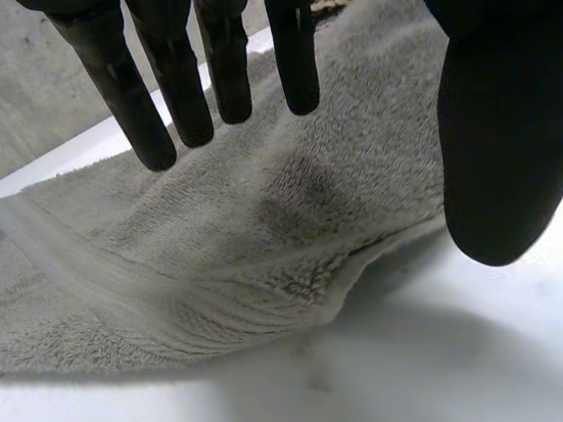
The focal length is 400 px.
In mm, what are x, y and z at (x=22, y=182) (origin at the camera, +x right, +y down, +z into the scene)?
(-347, -38, 548)

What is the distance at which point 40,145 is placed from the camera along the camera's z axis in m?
0.662

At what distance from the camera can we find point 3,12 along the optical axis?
60.1 centimetres

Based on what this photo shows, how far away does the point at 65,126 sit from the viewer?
0.680m

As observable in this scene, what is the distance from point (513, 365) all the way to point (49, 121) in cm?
72.5

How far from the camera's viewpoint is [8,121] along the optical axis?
0.628 metres

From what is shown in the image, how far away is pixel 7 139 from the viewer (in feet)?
2.074

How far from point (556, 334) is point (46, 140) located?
73.0cm

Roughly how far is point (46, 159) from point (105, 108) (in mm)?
148

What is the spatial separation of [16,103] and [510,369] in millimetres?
728

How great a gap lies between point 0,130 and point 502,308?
2.343 feet

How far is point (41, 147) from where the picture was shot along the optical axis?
26.09 inches

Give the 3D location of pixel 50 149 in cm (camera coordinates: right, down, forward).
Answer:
(-38.0, -10.1, 67.2)

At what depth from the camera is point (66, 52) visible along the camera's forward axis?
66.0 centimetres

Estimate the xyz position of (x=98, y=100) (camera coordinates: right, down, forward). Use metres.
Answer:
(-0.315, -0.191, 0.703)

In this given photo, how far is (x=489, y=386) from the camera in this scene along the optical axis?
140 millimetres

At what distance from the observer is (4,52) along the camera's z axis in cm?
61.1

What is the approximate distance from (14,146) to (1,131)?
0.028m
